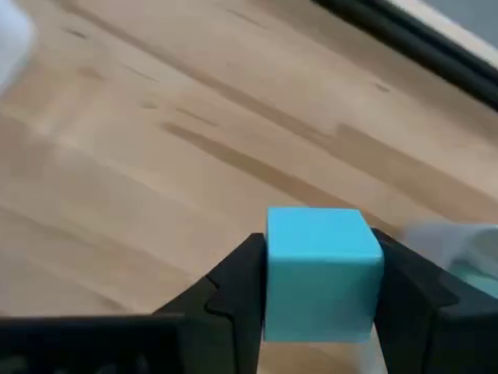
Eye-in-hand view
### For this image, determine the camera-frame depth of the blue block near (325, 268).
About 85 mm from the camera.

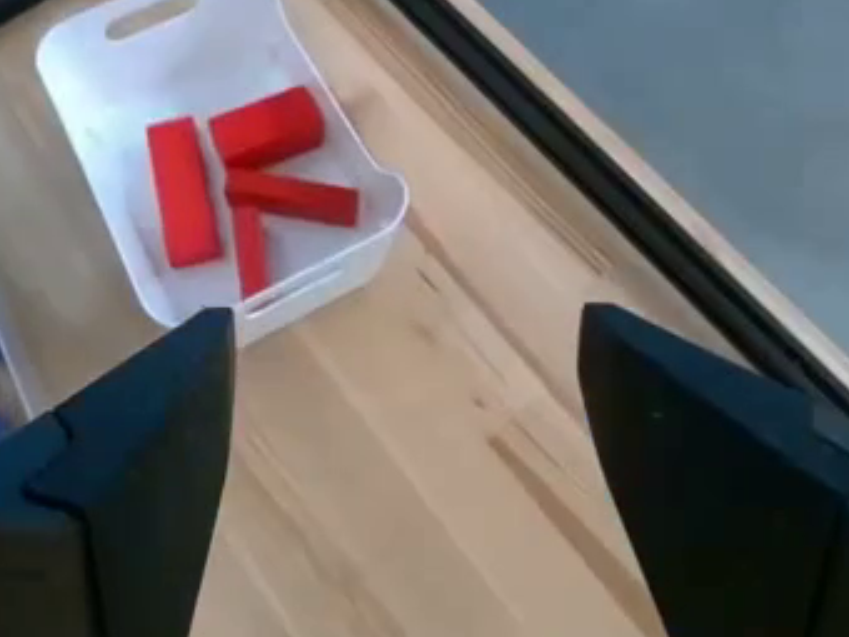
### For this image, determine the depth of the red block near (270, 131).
About 470 mm from the camera.

